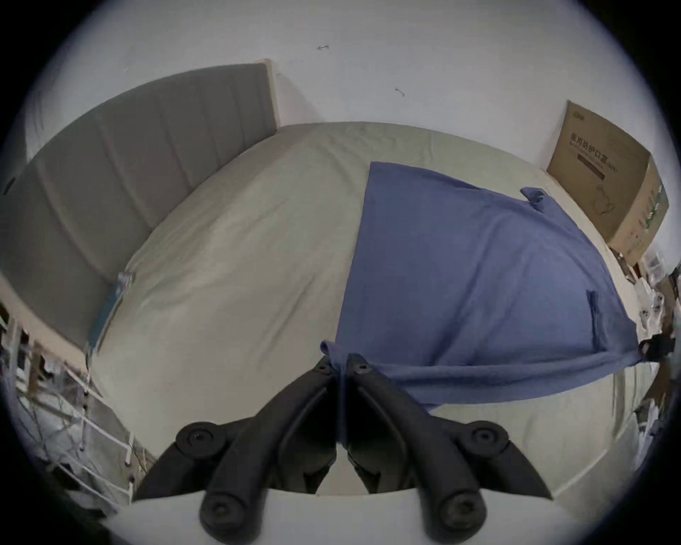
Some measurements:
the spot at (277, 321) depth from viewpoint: 196 mm.
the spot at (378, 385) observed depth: 76 mm.
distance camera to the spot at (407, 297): 205 mm.
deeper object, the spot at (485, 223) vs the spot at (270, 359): The spot at (485, 223).
